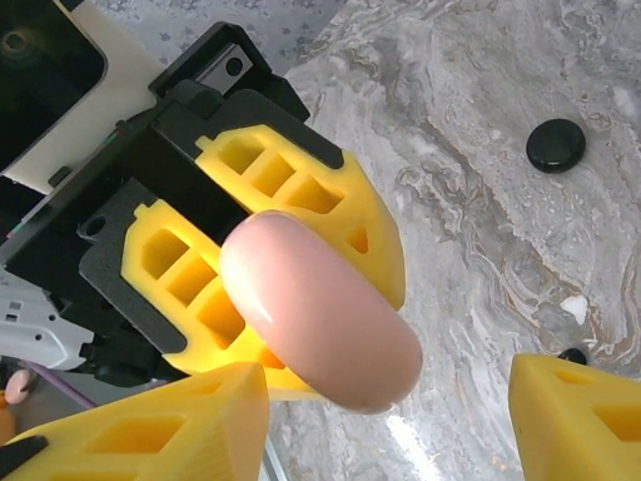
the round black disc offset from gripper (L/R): right: 143 mm
